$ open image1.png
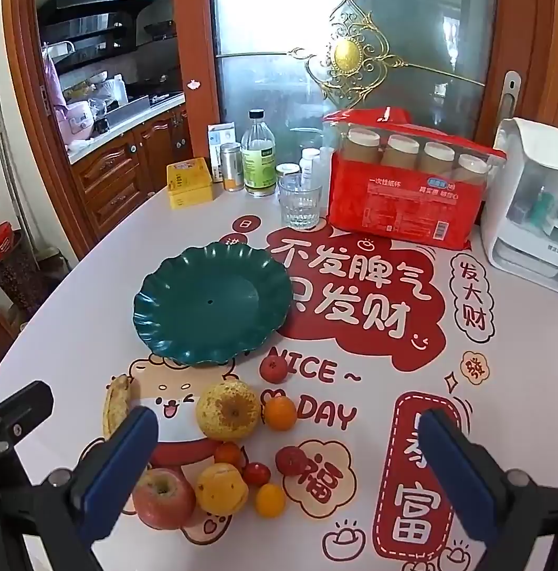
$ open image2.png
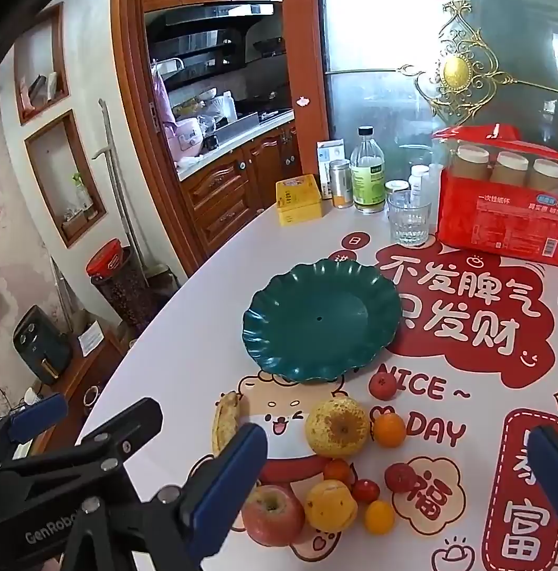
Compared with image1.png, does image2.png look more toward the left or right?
left
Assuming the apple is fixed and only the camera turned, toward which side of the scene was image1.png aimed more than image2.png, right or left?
right
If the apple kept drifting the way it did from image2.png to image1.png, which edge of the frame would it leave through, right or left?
left
